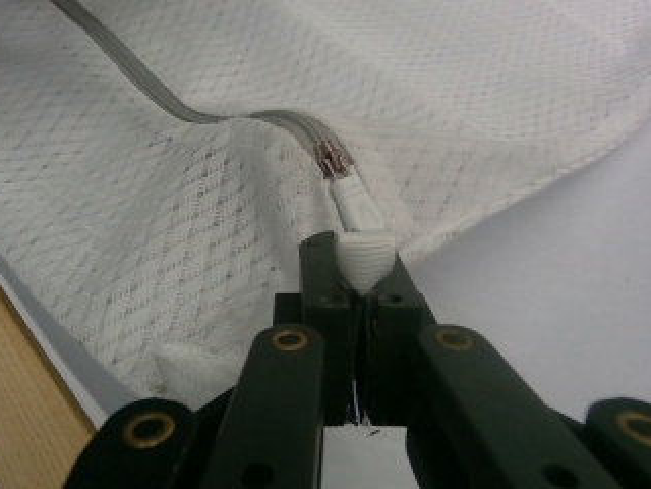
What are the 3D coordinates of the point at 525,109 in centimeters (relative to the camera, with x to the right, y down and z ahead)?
(9.6, -6.5, 21.7)

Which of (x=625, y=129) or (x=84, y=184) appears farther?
(x=625, y=129)

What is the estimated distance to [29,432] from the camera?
0.455 ft

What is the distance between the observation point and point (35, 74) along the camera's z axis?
19.3cm

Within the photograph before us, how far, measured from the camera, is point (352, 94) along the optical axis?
8.00 inches

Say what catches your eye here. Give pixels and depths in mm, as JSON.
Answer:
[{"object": "zipper", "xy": [180, 109], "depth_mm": 189}]

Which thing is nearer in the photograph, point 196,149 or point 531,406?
point 531,406

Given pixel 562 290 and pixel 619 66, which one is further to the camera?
pixel 619 66

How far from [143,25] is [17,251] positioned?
0.124m

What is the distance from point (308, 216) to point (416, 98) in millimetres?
105

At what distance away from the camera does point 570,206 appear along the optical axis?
0.644ft

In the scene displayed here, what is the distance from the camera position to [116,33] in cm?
20.6

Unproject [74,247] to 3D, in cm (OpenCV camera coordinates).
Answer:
(-9.2, 0.1, 15.8)

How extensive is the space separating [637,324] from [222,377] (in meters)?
0.158

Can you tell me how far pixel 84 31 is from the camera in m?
0.203

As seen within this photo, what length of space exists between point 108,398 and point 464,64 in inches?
8.70

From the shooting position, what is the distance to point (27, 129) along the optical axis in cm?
18.1

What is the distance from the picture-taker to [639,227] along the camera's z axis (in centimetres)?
19.6
